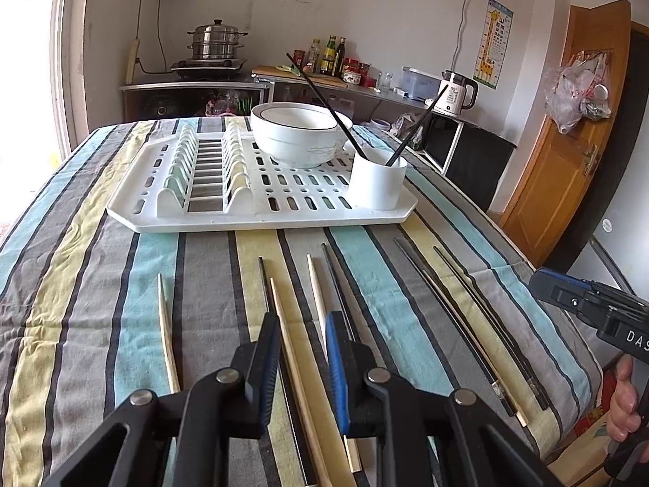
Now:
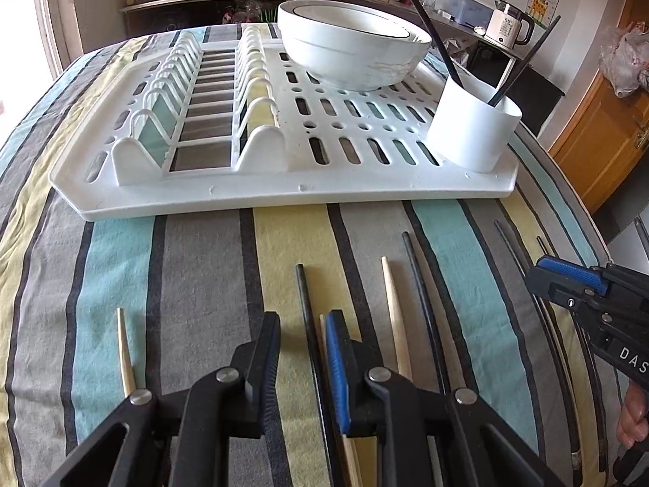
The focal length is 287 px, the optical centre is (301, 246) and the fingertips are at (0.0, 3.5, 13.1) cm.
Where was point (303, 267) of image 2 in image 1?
[262, 259]
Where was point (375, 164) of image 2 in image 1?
[307, 210]
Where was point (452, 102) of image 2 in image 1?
[357, 168]
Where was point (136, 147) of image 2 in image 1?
[171, 194]
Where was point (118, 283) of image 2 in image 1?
[157, 265]
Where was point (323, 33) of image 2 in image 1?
[280, 132]
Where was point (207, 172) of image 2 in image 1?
[209, 213]
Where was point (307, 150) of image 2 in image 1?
[266, 204]
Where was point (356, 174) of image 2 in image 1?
[295, 214]
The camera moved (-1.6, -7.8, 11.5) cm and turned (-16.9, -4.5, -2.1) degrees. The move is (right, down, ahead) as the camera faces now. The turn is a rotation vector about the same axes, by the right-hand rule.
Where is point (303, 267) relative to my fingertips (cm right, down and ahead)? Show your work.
Match in image 1: (262, 259)
Lens distortion: small
Corrected for the turn = (262, 259) rotated by (16.9, 4.5, 2.1) degrees = (285, 172)
Disparity in y = 172 - 267 = -95 px
Pixels from centre = 172 - 246 = -74 px
Depth = (focal length × move down - pixels from centre × move ahead) / disparity = (287 × (-7.8) - (-74) × 11.5) / (-95) = (-2238.6 - (-851)) / (-95) = -1387.6 / (-95) = 14.6 cm
Right of the camera = (x - centre x) × depth / focal length = (303 - 301) × 14.6 / 287 = 0.1 cm
Down from the camera = (y - centre y) × depth / focal length = (267 - 246) × 14.6 / 287 = 1.1 cm
Offset = (right, down, depth) - fingertips = (0.1, 1.1, 14.6) - (0.0, 3.5, 13.1) = (0.1, -2.4, 1.5) cm
Between the fingers? no
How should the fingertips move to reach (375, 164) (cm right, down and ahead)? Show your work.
Match in image 1: (307, 210)
Lens distortion: too large to triangulate
Estimated depth ≈ 18.6 cm
Right of the camera ≈ 5.0 cm
Down from the camera ≈ -5.6 cm
Offset = (right, down, depth) - fingertips = (5.0, -5.6, 18.6) - (0.0, 3.5, 13.1) = (5.0, -9.1, 5.5) cm
Between the fingers? no
